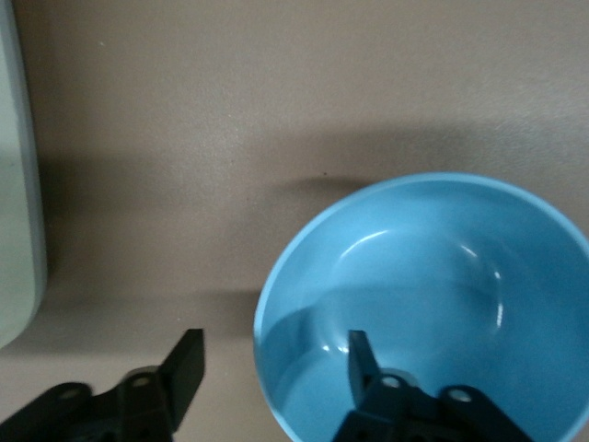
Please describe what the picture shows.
The picture shows a view from above of an empty, glossy blue bowl on a brownish surface, with black gripper fingers at the bottom edge and part of a pale, rounded object at the left.
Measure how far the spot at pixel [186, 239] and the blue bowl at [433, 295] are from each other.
The distance from the spot at pixel [186, 239] to the blue bowl at [433, 295] is 13.2 cm.
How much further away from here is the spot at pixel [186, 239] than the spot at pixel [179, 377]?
The depth of the spot at pixel [186, 239] exceeds that of the spot at pixel [179, 377] by 6.2 cm.
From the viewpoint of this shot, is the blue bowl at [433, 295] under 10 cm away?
no
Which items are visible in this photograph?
A blue bowl, part of a pale object with a rounded corner, and two black gripper fingers are visible on a plain brownish surface.
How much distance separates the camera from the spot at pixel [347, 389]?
From the viewpoint of this photo, the spot at pixel [347, 389] is 17.4 cm away.
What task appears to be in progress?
The gripper appears to be positioned to grasp the rim of an empty blue bowl, although the purpose is not certain.
